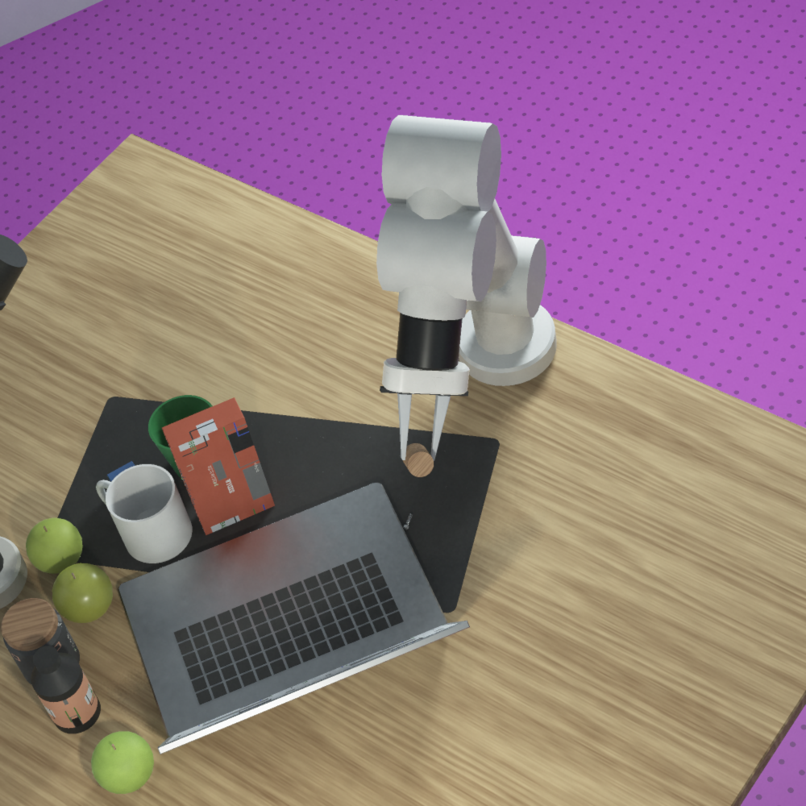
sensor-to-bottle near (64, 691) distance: 222 cm
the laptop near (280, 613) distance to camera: 233 cm
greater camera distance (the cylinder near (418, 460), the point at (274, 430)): the point at (274, 430)
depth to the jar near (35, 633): 226 cm
